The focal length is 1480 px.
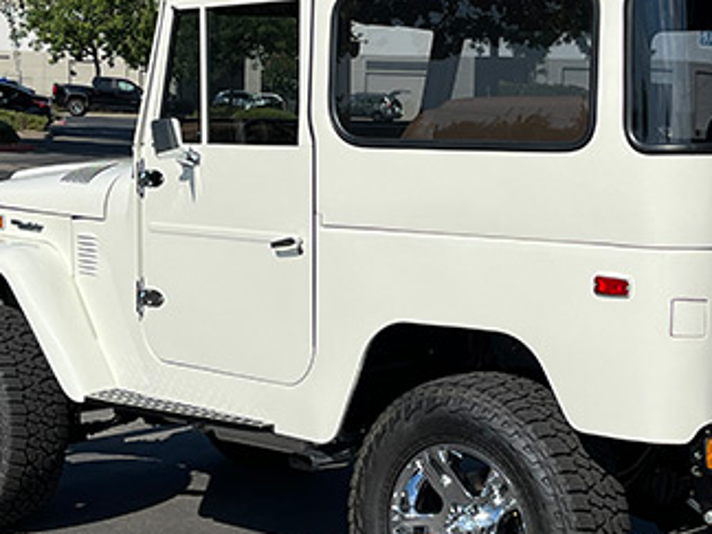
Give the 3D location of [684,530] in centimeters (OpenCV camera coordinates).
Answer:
(99, 80, 446)

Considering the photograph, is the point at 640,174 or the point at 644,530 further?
the point at 644,530

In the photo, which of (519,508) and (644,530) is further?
(644,530)

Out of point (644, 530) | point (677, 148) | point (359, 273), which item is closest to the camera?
point (677, 148)

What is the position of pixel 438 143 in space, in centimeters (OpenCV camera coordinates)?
(25, -37, 449)

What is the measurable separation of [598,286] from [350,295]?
0.92 meters

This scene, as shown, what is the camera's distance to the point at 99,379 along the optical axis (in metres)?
5.52

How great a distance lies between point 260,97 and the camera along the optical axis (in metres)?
5.03

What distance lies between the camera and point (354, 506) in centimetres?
460

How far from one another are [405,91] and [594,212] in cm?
93

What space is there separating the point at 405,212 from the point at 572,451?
914 millimetres

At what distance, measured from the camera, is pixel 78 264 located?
5693mm

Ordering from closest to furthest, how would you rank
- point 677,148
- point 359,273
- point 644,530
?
point 677,148
point 359,273
point 644,530

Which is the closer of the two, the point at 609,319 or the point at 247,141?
the point at 609,319

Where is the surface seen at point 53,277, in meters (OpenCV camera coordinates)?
(-1.13, 0.04, 5.65)

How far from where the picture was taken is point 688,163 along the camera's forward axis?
3934mm

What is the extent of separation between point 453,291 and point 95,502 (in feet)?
8.54

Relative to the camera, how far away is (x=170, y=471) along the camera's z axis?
6922 millimetres

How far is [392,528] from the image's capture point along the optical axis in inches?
177

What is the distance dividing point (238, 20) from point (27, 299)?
134 cm

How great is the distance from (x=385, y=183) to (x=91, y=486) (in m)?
2.72

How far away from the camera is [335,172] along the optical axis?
472 centimetres

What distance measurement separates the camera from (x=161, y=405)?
17.5 feet
